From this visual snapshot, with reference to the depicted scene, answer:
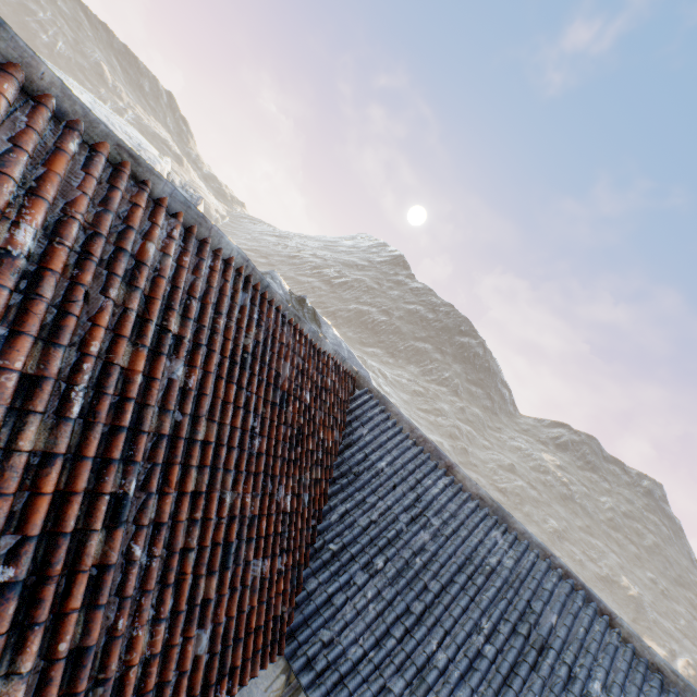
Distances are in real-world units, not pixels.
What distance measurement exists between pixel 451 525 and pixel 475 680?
6.13 ft

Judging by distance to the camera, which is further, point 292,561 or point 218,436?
point 292,561

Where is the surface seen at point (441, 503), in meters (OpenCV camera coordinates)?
(1.60, 2.67, 6.00)

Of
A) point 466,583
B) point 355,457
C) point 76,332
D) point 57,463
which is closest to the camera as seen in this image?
point 57,463

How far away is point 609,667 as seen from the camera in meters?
4.68

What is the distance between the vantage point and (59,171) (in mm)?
2289

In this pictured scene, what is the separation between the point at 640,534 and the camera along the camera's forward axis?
7944 cm

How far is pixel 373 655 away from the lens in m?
4.36

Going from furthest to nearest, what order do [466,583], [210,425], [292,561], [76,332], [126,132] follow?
[126,132] → [466,583] → [292,561] → [210,425] → [76,332]

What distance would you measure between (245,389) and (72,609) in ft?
7.41

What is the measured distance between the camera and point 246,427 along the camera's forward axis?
12.8 ft

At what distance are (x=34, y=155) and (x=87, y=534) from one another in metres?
2.45

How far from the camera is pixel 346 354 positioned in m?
24.3

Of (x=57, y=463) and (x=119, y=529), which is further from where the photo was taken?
(x=119, y=529)

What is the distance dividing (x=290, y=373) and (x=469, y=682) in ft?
14.8

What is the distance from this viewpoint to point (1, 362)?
193cm

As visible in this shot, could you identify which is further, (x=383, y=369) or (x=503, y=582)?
(x=383, y=369)

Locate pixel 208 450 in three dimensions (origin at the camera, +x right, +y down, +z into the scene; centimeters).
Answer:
(-133, 97, 330)

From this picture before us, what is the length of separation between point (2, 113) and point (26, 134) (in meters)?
0.13

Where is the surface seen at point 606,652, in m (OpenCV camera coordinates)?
(3.55, 4.19, 4.80)

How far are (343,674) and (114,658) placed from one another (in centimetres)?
298

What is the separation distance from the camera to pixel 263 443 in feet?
13.7

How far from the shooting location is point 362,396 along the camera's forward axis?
752 centimetres
